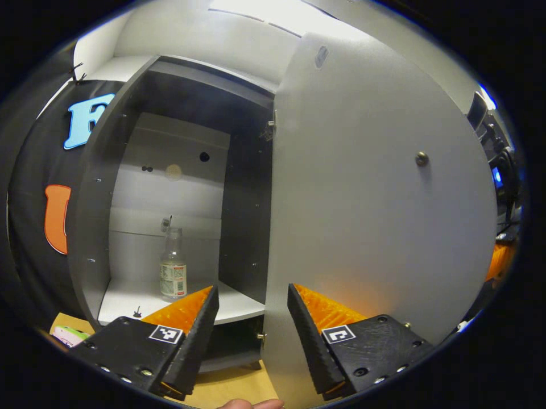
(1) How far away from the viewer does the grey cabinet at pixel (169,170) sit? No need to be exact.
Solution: 50 centimeters, roughly.
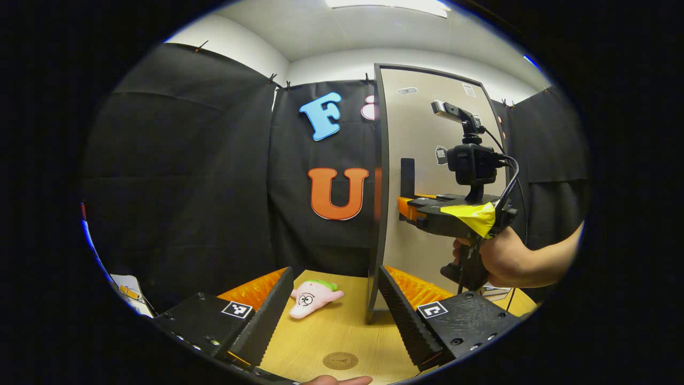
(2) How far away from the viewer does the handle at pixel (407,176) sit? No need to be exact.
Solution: 32 centimeters, roughly.
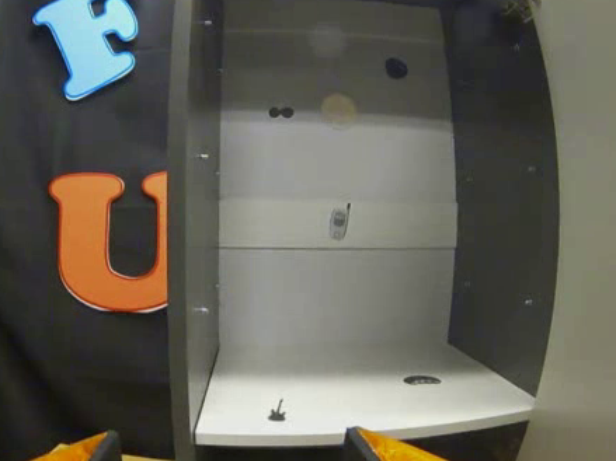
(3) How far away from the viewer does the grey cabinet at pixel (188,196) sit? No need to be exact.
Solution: 34 centimeters, roughly.
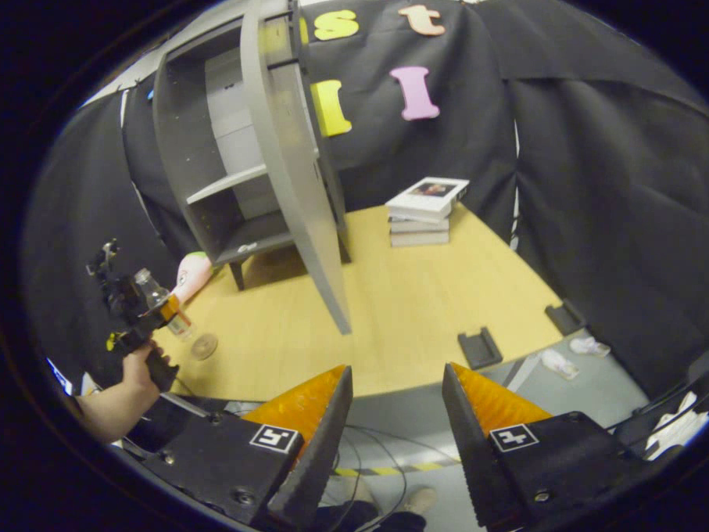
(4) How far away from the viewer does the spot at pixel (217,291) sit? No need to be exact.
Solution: 69 centimeters, roughly.
